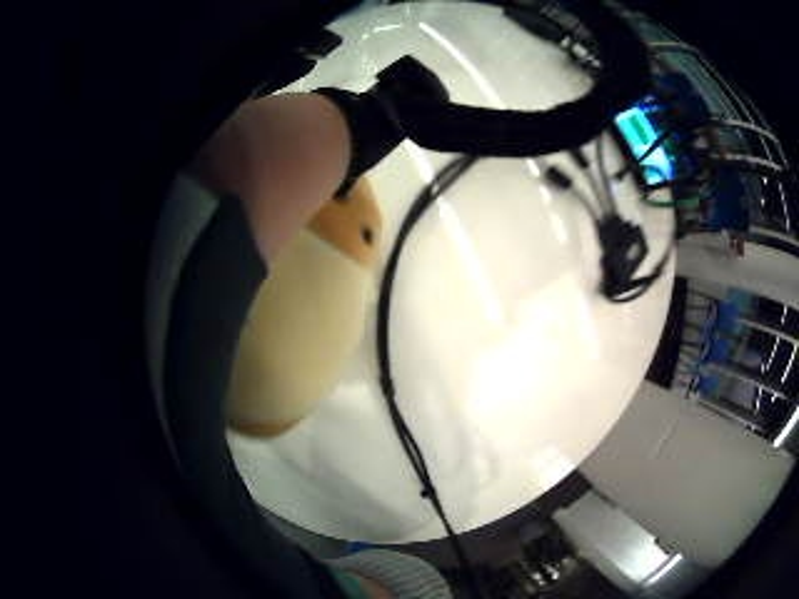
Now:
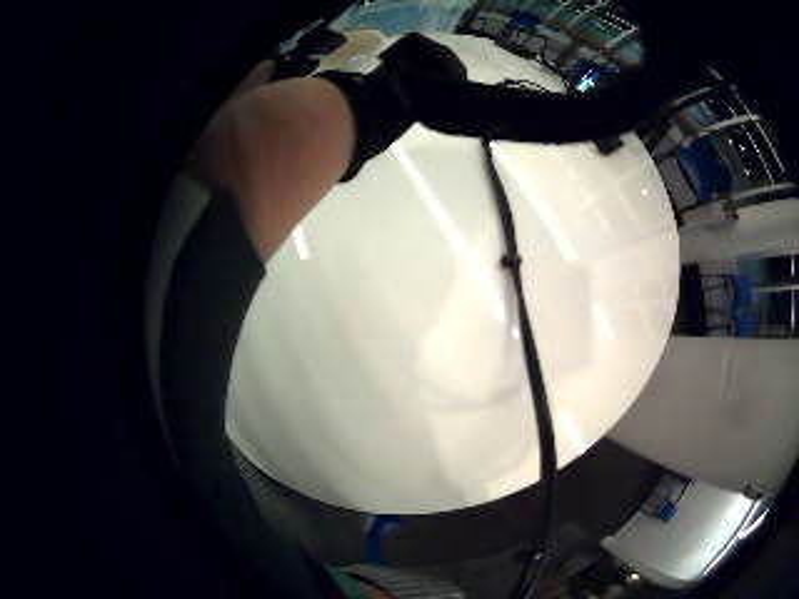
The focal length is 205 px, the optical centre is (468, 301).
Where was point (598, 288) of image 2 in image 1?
[506, 470]
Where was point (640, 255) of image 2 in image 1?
[584, 414]
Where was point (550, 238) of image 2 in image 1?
[460, 459]
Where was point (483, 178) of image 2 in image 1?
[386, 430]
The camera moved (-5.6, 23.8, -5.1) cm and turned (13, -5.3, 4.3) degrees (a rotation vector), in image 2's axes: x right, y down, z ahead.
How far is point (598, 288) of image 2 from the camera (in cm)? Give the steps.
Same point in image 1: (506, 470)
Lens distortion: too large to triangulate
Depth: about 17.8 cm
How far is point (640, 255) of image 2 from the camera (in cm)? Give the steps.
Same point in image 1: (584, 414)
Lens distortion: too large to triangulate
Depth: about 20.9 cm
